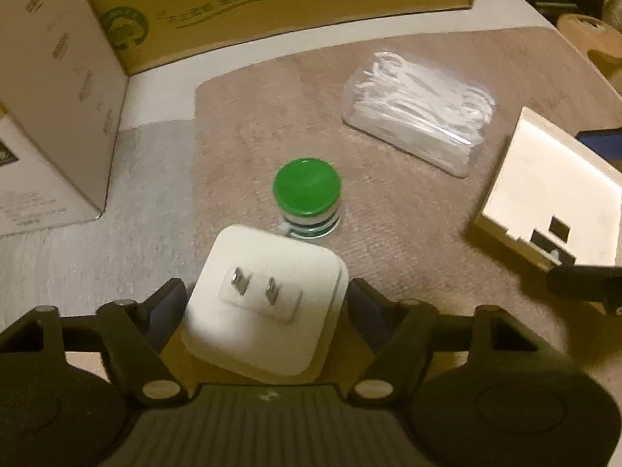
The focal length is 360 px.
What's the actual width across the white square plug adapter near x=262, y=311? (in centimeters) 5.7 cm
